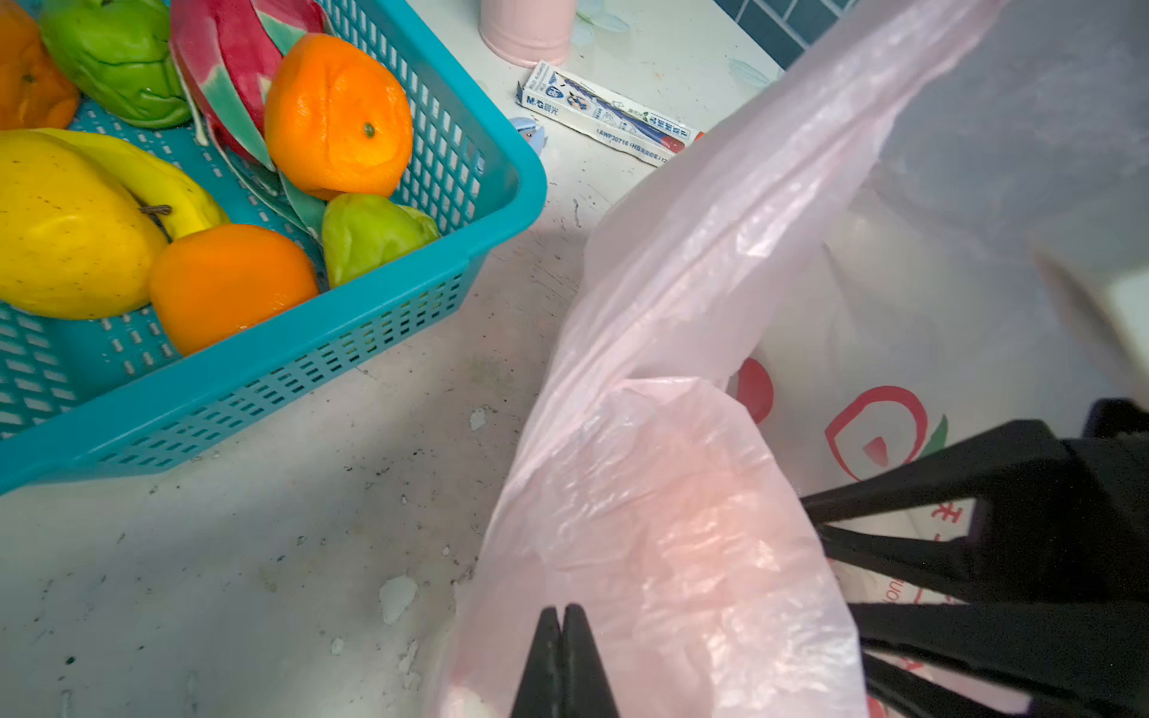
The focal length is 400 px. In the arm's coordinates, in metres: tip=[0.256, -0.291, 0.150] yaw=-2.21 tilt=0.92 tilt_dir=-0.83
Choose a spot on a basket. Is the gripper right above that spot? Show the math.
Basket: pixel (109, 407)
Going straight down, the gripper lands at: (493, 605)
Offset right in the image ~ -0.130 m
Offset up in the image ~ 0.056 m
Image right, in the arm's axes = (cos(yaw), sin(yaw)) = (cos(-2.21), sin(-2.21)) = (-0.597, -0.803)
Image up, in the arm's axes = (-sin(yaw), cos(yaw)) = (0.803, -0.597)
Move = offset right * image right + offset up * image up = -0.130 * (-0.597, -0.803) + 0.056 * (0.803, -0.597) = (0.123, 0.071) m
Target = tip + move = (0.256, -0.291) + (0.123, 0.071) = (0.379, -0.220) m
Length of the move = sqrt(0.123**2 + 0.071**2) = 0.142 m
Lined up (within 0.02 m)? 0.142 >= 0.02, so no
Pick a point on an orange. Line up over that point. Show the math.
Orange: pixel (337, 121)
Going straight down, the gripper lands at: (493, 605)
Offset right in the image ~ -0.101 m
Offset up in the image ~ 0.214 m
Image right, in the arm's axes = (cos(yaw), sin(yaw)) = (cos(-2.21), sin(-2.21)) = (-0.597, -0.803)
Image up, in the arm's axes = (-sin(yaw), cos(yaw)) = (0.803, -0.597)
Move = offset right * image right + offset up * image up = -0.101 * (-0.597, -0.803) + 0.214 * (0.803, -0.597) = (0.232, -0.047) m
Target = tip + move = (0.256, -0.291) + (0.232, -0.047) = (0.488, -0.338) m
Length of the move = sqrt(0.232**2 + (-0.047)**2) = 0.237 m
Lined up before moving (within 0.02 m)? 0.237 >= 0.02, so no
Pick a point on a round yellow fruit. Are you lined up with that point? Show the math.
Round yellow fruit: pixel (81, 245)
Going straight down, the gripper lands at: (493, 605)
Offset right in the image ~ -0.200 m
Offset up in the image ~ 0.143 m
Image right, in the arm's axes = (cos(yaw), sin(yaw)) = (cos(-2.21), sin(-2.21)) = (-0.597, -0.803)
Image up, in the arm's axes = (-sin(yaw), cos(yaw)) = (0.803, -0.597)
Move = offset right * image right + offset up * image up = -0.200 * (-0.597, -0.803) + 0.143 * (0.803, -0.597) = (0.234, 0.075) m
Target = tip + move = (0.256, -0.291) + (0.234, 0.075) = (0.490, -0.216) m
Length of the move = sqrt(0.234**2 + 0.075**2) = 0.246 m
Lined up (within 0.02 m)? 0.246 >= 0.02, so no
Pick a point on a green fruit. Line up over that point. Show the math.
Green fruit: pixel (373, 230)
Going straight down, the gripper lands at: (493, 605)
Offset right in the image ~ -0.078 m
Offset up in the image ~ 0.163 m
Image right, in the arm's axes = (cos(yaw), sin(yaw)) = (cos(-2.21), sin(-2.21)) = (-0.597, -0.803)
Image up, in the arm's axes = (-sin(yaw), cos(yaw)) = (0.803, -0.597)
Move = offset right * image right + offset up * image up = -0.078 * (-0.597, -0.803) + 0.163 * (0.803, -0.597) = (0.177, -0.035) m
Target = tip + move = (0.256, -0.291) + (0.177, -0.035) = (0.433, -0.326) m
Length of the move = sqrt(0.177**2 + (-0.035)**2) = 0.180 m
Lined up before moving (within 0.02 m)? 0.180 >= 0.02, so no
